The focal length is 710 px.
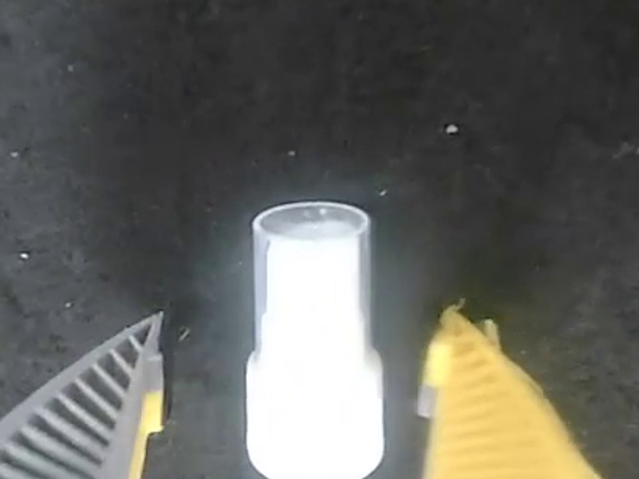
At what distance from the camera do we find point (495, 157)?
0.121 meters

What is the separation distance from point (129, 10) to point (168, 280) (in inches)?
1.86

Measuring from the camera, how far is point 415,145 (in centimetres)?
12.0

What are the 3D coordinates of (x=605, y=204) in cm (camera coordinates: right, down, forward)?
(4.7, -0.6, 12.4)

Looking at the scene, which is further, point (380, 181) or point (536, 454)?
point (380, 181)

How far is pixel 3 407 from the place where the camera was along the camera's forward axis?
139 millimetres

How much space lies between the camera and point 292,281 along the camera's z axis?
0.112 meters

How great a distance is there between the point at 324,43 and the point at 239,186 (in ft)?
0.091

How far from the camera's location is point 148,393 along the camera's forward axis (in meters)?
0.111

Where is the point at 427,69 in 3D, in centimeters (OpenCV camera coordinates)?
(1.7, -2.7, 11.6)

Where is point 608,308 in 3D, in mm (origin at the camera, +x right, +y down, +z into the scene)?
(50, 12, 131)

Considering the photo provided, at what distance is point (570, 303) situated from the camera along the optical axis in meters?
0.131

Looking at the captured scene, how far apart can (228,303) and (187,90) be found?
0.132ft

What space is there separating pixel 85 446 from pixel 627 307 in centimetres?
9.4

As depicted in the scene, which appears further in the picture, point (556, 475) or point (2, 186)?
point (2, 186)

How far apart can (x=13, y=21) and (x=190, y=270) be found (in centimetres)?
5.1

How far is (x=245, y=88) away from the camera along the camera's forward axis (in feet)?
0.381

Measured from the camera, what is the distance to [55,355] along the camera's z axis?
13.4 cm

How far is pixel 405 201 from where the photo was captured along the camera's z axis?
4.89 inches

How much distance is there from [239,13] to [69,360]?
0.072 m
